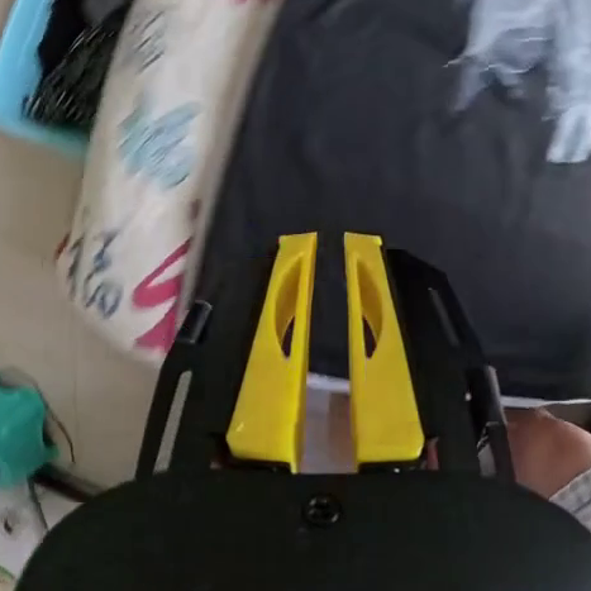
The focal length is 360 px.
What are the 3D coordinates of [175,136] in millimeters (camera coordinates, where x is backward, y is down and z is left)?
(-287, -138, 111)

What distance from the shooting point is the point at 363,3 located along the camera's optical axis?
9.15 inches

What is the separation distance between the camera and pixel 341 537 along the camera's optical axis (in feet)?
0.16

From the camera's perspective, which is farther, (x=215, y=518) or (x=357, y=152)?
(x=357, y=152)

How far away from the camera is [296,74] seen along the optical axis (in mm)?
256

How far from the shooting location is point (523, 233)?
0.29 metres

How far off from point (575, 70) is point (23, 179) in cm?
119.9

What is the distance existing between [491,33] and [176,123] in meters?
0.30

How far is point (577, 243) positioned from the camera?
0.966 feet

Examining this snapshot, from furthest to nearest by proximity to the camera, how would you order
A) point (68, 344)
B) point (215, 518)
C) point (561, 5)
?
point (68, 344)
point (561, 5)
point (215, 518)

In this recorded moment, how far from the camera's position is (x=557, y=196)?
0.28m

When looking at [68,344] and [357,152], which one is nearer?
[357,152]

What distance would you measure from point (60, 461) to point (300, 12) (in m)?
1.53

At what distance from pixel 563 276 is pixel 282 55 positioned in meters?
0.35

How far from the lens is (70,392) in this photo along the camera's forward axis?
100.7cm

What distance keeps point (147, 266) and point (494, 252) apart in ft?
1.07

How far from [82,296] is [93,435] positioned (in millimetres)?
966

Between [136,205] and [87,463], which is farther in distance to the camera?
[87,463]

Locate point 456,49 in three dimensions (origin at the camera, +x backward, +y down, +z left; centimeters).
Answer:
(-24.1, -21.3, -14.0)

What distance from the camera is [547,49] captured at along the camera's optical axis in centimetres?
23.2

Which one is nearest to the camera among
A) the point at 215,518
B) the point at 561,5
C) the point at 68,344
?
the point at 215,518

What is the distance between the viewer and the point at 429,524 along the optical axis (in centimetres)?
4.8

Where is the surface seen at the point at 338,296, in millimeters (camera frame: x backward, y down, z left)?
(-319, 1, -38)
